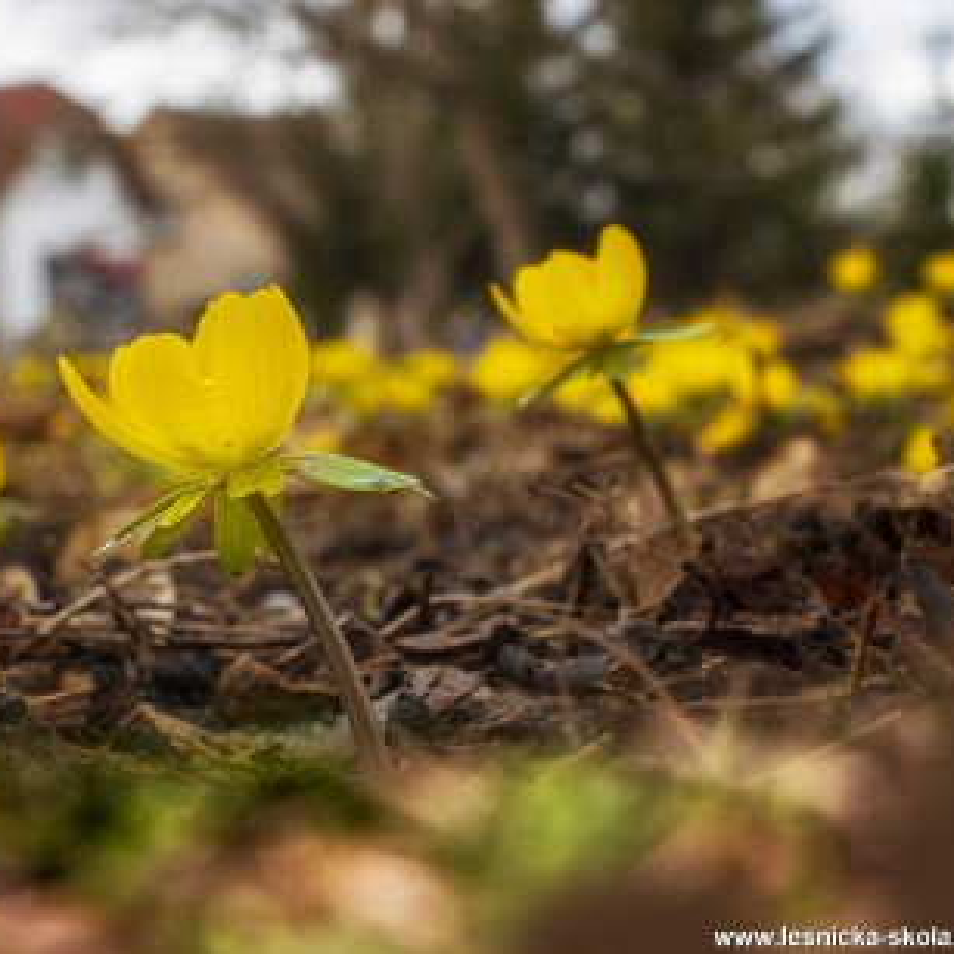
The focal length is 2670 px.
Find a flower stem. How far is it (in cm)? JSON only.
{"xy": [327, 641], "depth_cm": 36.4}
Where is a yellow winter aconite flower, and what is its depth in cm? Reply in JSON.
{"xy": [219, 421], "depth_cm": 36.4}
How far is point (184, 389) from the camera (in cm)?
36.4
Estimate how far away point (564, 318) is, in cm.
38.1
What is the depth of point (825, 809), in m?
0.354
